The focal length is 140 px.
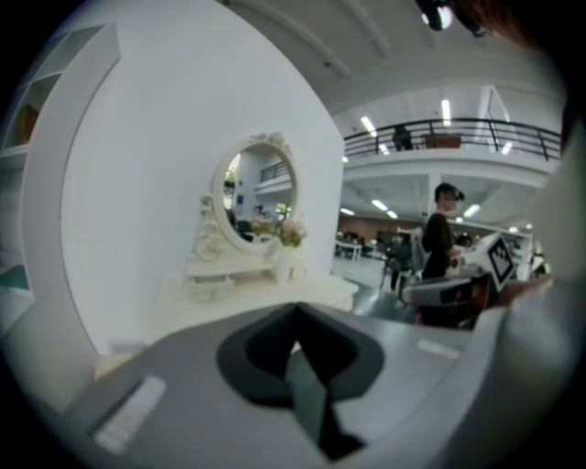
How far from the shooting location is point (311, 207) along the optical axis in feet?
3.275

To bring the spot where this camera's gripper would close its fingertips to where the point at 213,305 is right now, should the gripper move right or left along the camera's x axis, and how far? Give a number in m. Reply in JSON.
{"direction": "left", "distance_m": 0.298}

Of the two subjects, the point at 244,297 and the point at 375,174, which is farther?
the point at 375,174

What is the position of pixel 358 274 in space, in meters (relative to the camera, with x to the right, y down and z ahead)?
(1.802, 1.114, 3.589)

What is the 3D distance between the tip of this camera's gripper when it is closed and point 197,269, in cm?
56.6

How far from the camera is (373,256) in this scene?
220.64 inches

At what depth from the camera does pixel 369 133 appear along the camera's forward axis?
269.0 cm

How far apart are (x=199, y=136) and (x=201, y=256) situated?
0.566m

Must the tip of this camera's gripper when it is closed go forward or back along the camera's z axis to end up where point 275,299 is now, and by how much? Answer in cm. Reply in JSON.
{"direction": "forward", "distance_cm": 44.2}

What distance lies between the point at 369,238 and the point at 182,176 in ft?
21.554

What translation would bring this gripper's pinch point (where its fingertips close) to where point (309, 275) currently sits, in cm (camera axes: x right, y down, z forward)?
(9.6, 21.4, 77.2)

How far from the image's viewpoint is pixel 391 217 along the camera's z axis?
533.0cm

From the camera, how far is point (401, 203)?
385.4 cm

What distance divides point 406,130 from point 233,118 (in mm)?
3656

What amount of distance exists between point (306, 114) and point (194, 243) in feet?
3.751

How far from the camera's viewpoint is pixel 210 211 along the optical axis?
22.24 inches

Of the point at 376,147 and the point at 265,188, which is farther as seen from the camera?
the point at 376,147

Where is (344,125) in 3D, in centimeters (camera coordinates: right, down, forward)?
(180.8, -392.7, 401.1)

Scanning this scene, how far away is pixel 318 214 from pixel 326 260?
0.437 m

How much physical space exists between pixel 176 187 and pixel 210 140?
269 mm

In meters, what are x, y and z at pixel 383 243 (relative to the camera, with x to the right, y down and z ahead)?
(3.848, 0.369, 5.365)

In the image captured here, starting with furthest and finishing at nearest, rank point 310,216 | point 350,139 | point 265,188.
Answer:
point 350,139, point 310,216, point 265,188

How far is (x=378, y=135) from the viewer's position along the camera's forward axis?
8.411 ft

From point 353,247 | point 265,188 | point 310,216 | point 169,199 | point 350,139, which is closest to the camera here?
point 169,199

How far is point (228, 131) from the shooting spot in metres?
0.561

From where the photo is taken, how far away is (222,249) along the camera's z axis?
0.627 m

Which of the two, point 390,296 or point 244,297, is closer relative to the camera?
point 244,297
